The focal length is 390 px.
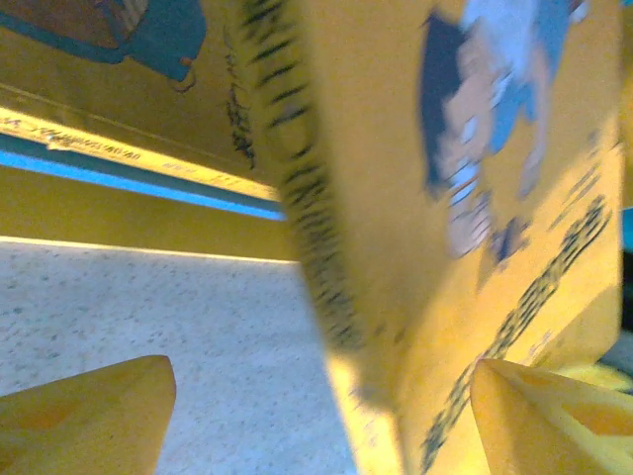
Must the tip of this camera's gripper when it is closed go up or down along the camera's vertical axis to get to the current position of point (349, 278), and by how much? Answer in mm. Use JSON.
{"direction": "up", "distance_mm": 27}

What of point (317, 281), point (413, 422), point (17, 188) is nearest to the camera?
point (317, 281)

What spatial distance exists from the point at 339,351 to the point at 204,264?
1.062ft

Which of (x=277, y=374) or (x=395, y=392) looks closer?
(x=395, y=392)

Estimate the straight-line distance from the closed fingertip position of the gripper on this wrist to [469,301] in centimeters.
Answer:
4.4

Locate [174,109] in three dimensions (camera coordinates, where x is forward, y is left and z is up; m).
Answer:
(0.173, 0.064, 0.058)

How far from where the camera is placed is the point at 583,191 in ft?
0.437

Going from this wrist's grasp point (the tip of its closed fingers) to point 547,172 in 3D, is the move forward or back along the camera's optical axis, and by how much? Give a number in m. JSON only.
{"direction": "forward", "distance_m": 0.024}

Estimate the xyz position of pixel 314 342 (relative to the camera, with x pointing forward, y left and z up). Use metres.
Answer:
(0.483, 0.003, -0.133)

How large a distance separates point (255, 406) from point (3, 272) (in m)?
0.249

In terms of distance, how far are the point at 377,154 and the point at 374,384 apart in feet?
0.153

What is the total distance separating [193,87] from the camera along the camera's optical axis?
0.593 ft

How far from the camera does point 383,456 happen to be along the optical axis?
0.091 m

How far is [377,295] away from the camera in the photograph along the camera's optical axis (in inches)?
2.87

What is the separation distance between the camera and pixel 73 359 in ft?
0.890

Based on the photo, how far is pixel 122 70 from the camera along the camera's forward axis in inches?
6.12

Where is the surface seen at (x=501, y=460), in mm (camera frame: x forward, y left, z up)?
(79, -39, -46)

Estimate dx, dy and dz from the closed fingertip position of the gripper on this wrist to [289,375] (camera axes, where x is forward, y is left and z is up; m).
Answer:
(0.344, 0.032, -0.123)

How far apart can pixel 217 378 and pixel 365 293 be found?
33.1 centimetres

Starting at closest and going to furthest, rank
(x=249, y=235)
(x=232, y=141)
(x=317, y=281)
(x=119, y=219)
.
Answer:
(x=317, y=281), (x=232, y=141), (x=119, y=219), (x=249, y=235)

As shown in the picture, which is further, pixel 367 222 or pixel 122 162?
pixel 122 162

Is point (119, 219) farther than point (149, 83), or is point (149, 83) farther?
point (119, 219)

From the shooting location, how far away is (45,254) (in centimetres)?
27.1

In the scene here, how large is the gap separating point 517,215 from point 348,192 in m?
0.071

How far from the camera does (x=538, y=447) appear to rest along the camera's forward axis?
66 millimetres

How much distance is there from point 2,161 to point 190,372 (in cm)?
24.5

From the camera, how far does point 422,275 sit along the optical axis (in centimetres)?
8.4
